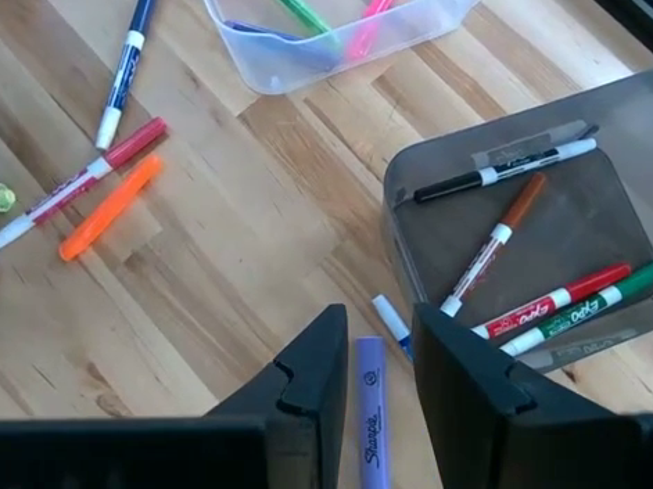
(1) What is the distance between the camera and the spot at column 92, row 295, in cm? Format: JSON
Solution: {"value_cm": 30}
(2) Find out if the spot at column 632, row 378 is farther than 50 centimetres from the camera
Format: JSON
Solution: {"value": false}
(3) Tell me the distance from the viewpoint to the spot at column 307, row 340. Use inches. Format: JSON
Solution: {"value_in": 3}
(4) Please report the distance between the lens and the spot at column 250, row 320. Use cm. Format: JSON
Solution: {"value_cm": 29}
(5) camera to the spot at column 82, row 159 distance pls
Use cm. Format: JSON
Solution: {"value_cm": 31}
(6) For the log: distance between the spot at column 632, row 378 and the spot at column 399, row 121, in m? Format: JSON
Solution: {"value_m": 0.23}
